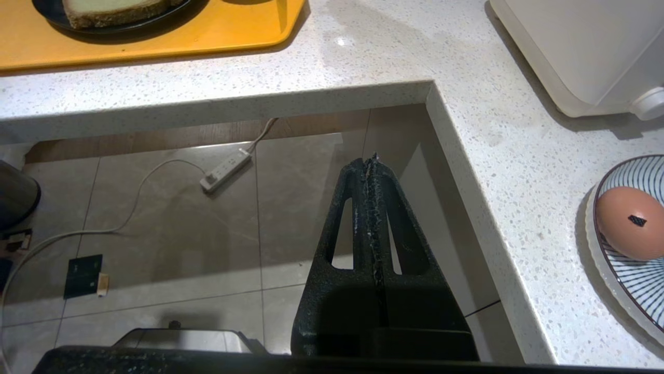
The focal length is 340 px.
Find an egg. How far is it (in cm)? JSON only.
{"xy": [630, 212], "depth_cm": 24.1}
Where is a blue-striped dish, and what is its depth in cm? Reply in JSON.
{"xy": [633, 277], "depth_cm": 25.1}
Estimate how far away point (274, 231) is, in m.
1.15
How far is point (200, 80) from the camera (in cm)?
35.9
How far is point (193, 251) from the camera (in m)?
1.10
